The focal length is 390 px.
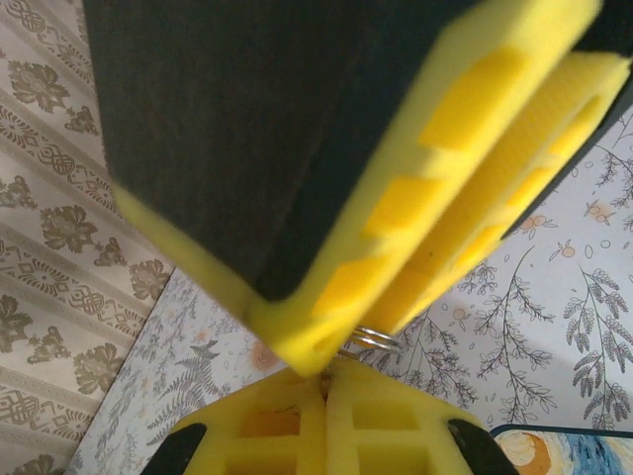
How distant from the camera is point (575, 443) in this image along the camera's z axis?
0.499 feet

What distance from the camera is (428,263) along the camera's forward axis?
0.218 ft

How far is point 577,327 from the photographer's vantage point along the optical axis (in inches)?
9.67

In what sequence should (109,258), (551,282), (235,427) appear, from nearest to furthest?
(235,427), (551,282), (109,258)

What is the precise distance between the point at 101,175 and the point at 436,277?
24.17 inches

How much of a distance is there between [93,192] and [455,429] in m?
0.612

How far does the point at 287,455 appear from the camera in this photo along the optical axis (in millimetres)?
59

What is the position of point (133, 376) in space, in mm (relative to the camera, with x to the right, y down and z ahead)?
(-248, 183, 506)

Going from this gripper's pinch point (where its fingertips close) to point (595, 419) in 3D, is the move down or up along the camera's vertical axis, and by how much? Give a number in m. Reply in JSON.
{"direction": "down", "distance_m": 0.067}

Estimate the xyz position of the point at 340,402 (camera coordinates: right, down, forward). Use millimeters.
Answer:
(4, 30, 70)

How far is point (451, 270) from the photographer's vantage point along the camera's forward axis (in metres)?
0.069

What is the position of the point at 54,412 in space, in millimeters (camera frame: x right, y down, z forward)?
(-331, 217, 476)

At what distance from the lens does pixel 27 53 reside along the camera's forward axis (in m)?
0.511

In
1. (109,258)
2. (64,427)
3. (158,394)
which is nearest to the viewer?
(158,394)

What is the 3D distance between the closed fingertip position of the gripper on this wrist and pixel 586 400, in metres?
0.207

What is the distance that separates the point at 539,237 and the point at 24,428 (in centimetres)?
58.8

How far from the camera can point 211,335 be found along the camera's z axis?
46.2 centimetres

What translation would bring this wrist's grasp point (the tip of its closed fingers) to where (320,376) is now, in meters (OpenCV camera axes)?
(-0.002, -0.005, -0.013)

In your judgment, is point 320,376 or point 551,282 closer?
point 320,376

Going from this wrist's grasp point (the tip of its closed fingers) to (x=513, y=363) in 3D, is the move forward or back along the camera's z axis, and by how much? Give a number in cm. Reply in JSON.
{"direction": "forward", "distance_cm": 16.1}

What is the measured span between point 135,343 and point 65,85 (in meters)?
0.382

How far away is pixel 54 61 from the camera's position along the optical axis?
0.536 meters

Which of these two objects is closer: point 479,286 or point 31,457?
point 479,286

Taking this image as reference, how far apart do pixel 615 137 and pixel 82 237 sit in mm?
619

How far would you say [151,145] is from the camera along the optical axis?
1.75 inches

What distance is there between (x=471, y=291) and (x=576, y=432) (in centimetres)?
15.4

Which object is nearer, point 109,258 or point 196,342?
point 196,342
